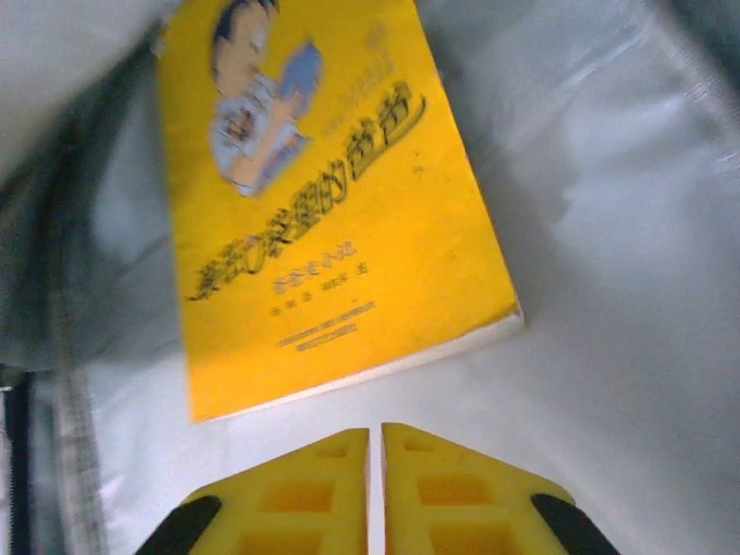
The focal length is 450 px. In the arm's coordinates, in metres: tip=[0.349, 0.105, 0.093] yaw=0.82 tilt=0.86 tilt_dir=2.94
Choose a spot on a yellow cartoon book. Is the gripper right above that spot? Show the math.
Yellow cartoon book: at (335, 220)
Going straight down, the gripper lands at: (463, 430)
Offset right in the picture ≈ -0.034 m
Offset up in the picture ≈ 0.068 m
Picture right, in the arm's axes = (cos(yaw), sin(yaw)) = (cos(0.82), sin(0.82)) = (0.682, 0.731)
Picture up, in the arm's axes = (-sin(yaw), cos(yaw)) = (-0.731, 0.682)
Move = offset right × picture right + offset up × picture up = -0.034 × (0.682, 0.731) + 0.068 × (-0.731, 0.682) = (-0.073, 0.022) m
New position = tip + move = (0.349, 0.105) + (-0.073, 0.022) = (0.276, 0.127) m
Length of the move = √((-0.073)² + 0.022²) = 0.076 m
Lined up (within 0.02 m)? 0.076 ≥ 0.02, so no
